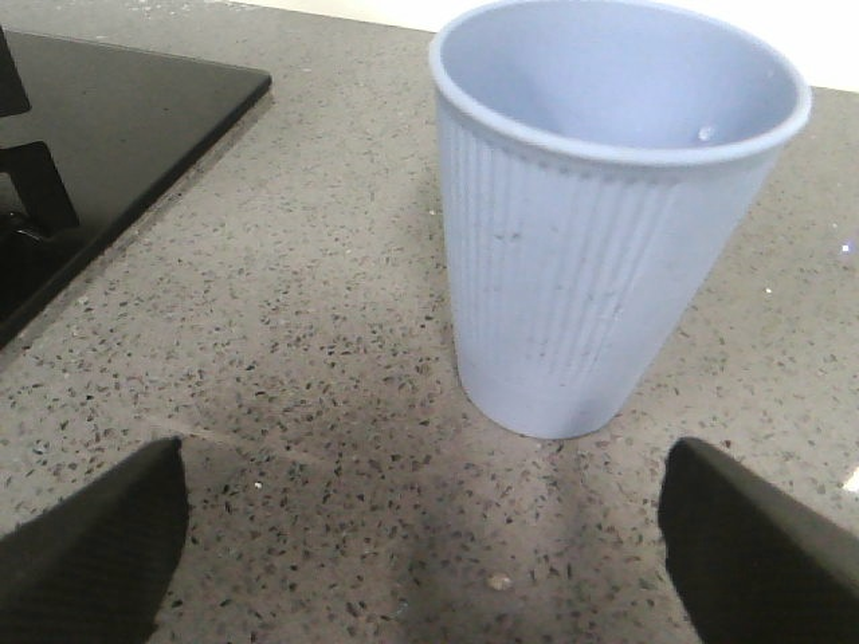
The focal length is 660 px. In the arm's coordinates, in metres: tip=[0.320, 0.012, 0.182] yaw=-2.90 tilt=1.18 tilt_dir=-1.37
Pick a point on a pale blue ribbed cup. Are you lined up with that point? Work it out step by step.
Pale blue ribbed cup: at (612, 130)
Going straight down, the gripper lands at: (418, 633)
Error right in the picture ≈ 0.048 m
Error up in the picture ≈ 0.103 m
Picture right, in the arm's axes = (cos(yaw), sin(yaw)) = (cos(-2.90), sin(-2.90)) = (-0.971, -0.239)
Picture up, in the arm's axes = (-sin(yaw), cos(yaw)) = (0.239, -0.971)
Move = error right * picture right + error up * picture up = 0.048 * (-0.971, -0.239) + 0.103 * (0.239, -0.971) = (-0.022, -0.111) m
Goal = tip + move = (0.320, 0.012) + (-0.022, -0.111) = (0.298, -0.099) m
Length of the move = sqrt((-0.022)^2 + (-0.111)^2) = 0.113 m
Lined up (within 0.02 m)? 0.113 >= 0.02, so no
